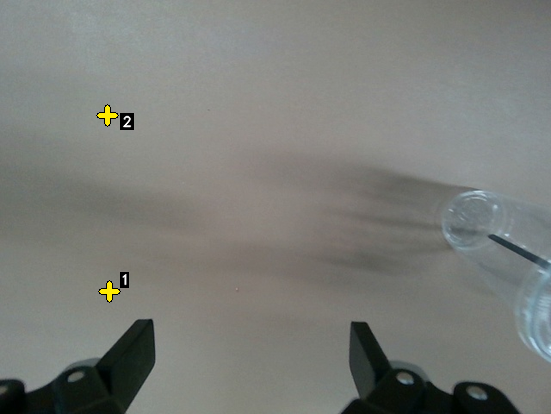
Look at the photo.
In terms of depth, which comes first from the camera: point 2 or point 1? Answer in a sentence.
I'd say point 2.
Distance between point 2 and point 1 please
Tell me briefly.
Close to 17.5 cm.
